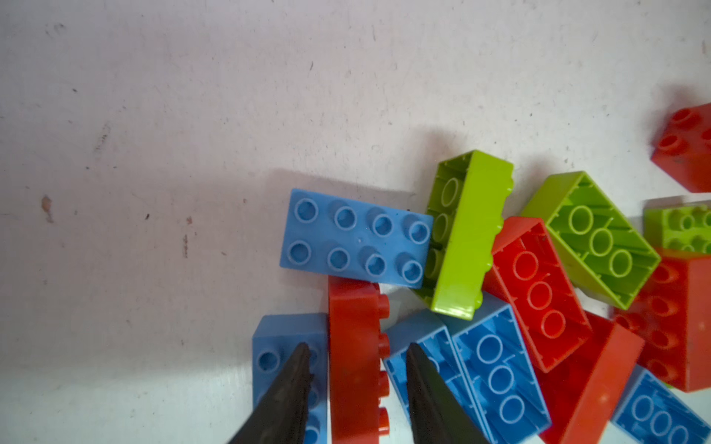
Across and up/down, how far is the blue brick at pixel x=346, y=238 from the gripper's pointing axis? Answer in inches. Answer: 0.1 left, then 1.3 up
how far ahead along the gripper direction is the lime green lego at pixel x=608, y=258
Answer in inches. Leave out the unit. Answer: 1.6
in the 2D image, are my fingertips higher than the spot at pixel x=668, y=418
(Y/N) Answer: Y
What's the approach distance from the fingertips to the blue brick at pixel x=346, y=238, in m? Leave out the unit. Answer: 0.030
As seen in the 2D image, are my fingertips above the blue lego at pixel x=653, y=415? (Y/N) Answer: Y
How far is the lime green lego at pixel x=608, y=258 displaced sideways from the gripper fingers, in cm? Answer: 12.7 right
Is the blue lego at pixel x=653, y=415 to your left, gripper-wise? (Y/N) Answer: N
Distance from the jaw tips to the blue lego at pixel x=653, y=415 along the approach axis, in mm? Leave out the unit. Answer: 11
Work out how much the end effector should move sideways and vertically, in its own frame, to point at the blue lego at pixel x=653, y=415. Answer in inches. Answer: 6.3 right, then 2.4 down
